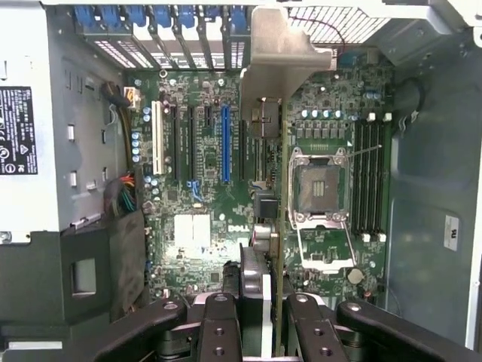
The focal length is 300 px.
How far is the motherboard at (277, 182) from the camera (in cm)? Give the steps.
Physical size ~ 30.6 cm
Edge pixels: (142, 189), (387, 177)
Size in pixels = sqrt((387 - 142)**2 + (189 - 177)**2) = 245 px
Depth = focal length * physical size / size in pixels = 300 * 30.6 / 245 = 37.5 cm
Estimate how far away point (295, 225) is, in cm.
37.2
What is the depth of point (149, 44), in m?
0.274
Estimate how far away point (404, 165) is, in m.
0.345
